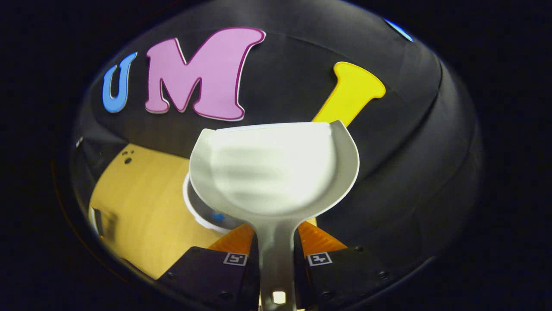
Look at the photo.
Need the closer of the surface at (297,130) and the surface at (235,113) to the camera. the surface at (297,130)
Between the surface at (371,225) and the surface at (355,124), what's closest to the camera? the surface at (355,124)
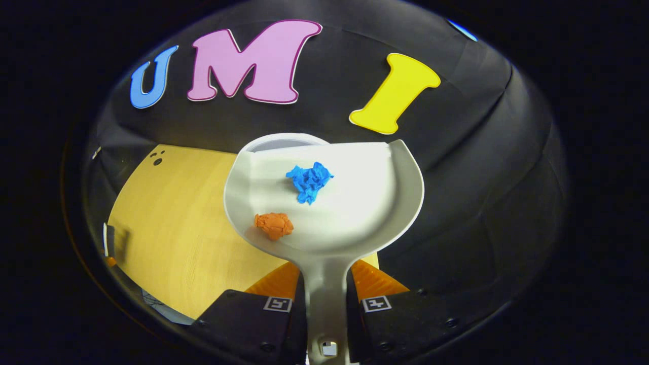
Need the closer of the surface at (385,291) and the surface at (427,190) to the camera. the surface at (385,291)
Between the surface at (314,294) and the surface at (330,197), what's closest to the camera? the surface at (314,294)
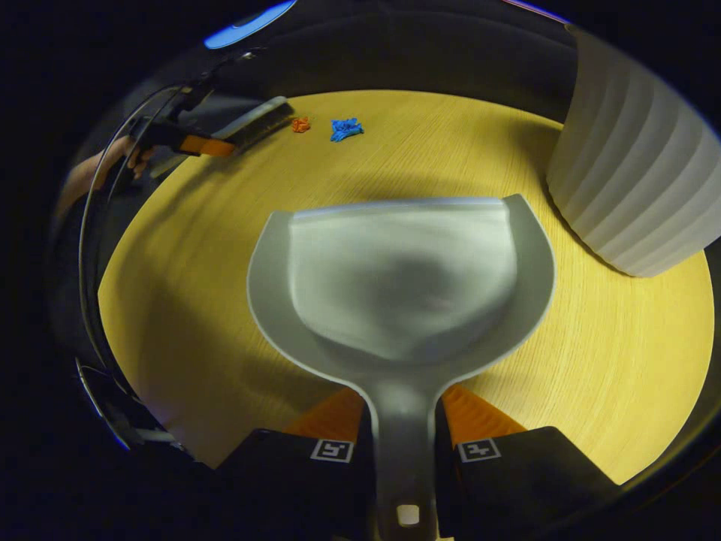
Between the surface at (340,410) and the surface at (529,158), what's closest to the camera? the surface at (340,410)
